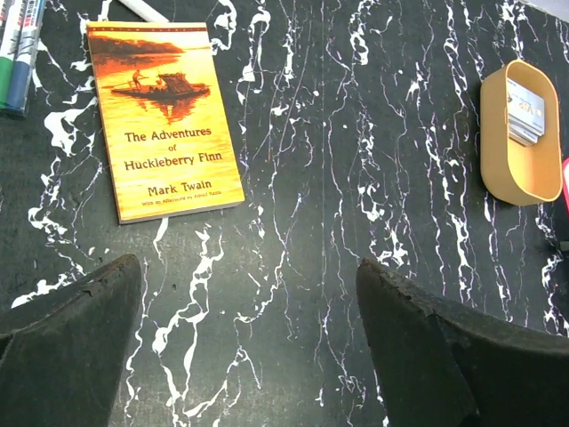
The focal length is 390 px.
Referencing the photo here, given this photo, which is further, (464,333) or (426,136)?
(426,136)

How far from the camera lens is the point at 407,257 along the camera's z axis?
43.9 cm

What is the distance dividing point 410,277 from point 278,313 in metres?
0.165

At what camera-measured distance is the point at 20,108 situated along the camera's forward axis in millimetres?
281

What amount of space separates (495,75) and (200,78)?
15.89 inches

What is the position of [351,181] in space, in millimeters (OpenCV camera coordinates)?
(72, -34, 426)

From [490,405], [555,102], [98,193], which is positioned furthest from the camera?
[555,102]

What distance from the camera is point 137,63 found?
32.5cm

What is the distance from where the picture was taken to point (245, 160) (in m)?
0.374

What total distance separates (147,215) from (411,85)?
370 millimetres

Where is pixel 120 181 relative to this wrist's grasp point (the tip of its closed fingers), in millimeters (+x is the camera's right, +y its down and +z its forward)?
(-117, -45, 151)

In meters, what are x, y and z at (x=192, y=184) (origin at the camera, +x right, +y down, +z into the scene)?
(-0.079, -0.025, 0.324)

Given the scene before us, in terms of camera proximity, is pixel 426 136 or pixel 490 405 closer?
pixel 490 405

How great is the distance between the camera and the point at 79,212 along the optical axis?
29.9 centimetres

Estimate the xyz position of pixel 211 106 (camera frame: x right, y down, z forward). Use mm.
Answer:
(-67, -97, 346)

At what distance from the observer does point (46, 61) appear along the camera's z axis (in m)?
0.310

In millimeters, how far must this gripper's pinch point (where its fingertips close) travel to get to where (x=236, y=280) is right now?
204

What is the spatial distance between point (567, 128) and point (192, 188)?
61.4 cm

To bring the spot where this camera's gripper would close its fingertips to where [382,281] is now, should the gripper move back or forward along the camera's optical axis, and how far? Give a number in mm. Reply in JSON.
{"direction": "back", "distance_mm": 28}

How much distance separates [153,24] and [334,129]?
0.211 m

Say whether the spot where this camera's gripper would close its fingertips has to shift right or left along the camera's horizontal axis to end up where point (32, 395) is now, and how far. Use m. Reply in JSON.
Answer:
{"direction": "left", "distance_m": 0.035}

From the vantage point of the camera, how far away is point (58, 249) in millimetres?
287

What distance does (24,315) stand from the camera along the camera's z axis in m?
0.081

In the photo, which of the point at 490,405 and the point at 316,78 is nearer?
the point at 490,405

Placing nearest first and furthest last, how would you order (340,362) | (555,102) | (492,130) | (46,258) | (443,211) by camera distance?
(46,258), (340,362), (443,211), (492,130), (555,102)

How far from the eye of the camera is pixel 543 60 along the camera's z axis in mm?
643

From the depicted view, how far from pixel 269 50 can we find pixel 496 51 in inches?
14.99
